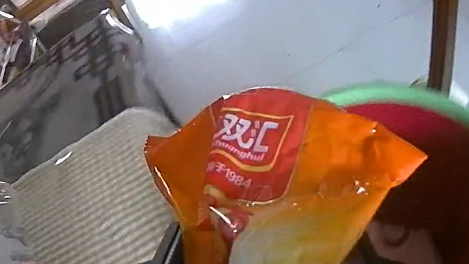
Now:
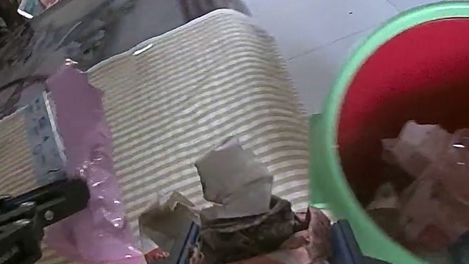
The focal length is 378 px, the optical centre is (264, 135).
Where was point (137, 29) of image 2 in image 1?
[60, 130]
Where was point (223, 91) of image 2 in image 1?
[133, 204]
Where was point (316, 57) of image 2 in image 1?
hidden
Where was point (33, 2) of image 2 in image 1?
out of view
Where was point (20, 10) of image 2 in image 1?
out of view
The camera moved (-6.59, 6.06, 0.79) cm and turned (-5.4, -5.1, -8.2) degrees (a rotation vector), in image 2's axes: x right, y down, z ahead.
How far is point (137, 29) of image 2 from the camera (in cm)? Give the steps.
Same point in image 1: (60, 130)
Lens distortion: too large to triangulate
Estimated depth ≈ 49.5 cm
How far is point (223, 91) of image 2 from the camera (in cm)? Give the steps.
Same point in image 1: (133, 204)
Lens distortion: too large to triangulate
Estimated depth ≈ 36.3 cm
